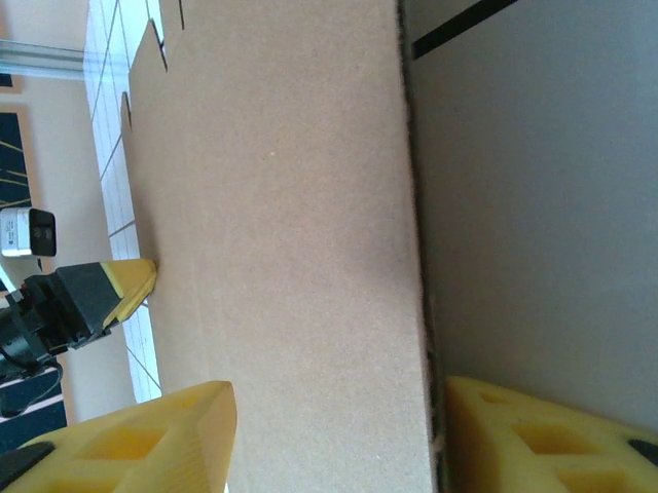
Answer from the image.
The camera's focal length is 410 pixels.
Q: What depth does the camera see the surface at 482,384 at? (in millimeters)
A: ~84 mm
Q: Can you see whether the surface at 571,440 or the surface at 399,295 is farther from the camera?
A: The surface at 399,295
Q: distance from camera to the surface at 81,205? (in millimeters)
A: ~737 mm
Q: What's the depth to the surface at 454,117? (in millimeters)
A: ~89 mm
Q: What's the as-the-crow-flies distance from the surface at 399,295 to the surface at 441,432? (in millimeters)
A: ~38 mm
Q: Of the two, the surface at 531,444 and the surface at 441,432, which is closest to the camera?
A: The surface at 531,444
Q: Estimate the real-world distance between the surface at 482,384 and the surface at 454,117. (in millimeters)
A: ~58 mm
